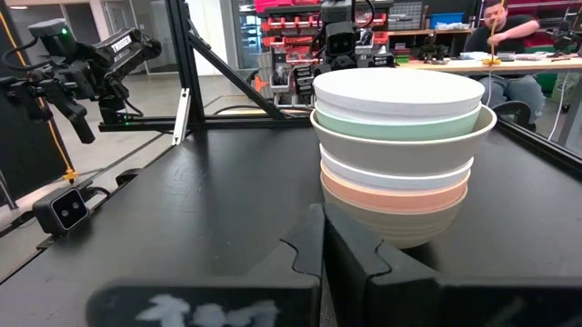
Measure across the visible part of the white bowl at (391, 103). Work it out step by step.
Actual size ≈ 13.1 cm
Edges: (316, 95), (481, 95)
Size in pixels = 481 - 316 = 165 px
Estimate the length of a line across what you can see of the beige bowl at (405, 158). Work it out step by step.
Actual size ≈ 13.4 cm
Edges: (322, 144), (483, 140)
Size in pixels = √((483 - 322)² + (144 - 140)²) = 161 px
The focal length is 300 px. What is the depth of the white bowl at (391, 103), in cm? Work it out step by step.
Depth = focal length × actual size / size in pixels = 300 × 13.1 / 165 = 23.8 cm
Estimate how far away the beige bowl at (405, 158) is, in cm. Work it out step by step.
Depth = focal length × actual size / size in pixels = 300 × 13.4 / 161 = 25.0 cm
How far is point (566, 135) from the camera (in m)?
2.761
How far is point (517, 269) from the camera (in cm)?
29.3
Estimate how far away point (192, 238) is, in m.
0.362
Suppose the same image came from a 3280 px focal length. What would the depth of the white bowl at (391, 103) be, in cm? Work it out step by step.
Depth = focal length × actual size / size in pixels = 3280 × 13.1 / 165 = 260.4 cm
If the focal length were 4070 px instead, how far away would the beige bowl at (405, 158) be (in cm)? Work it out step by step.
Depth = focal length × actual size / size in pixels = 4070 × 13.4 / 161 = 338.7 cm
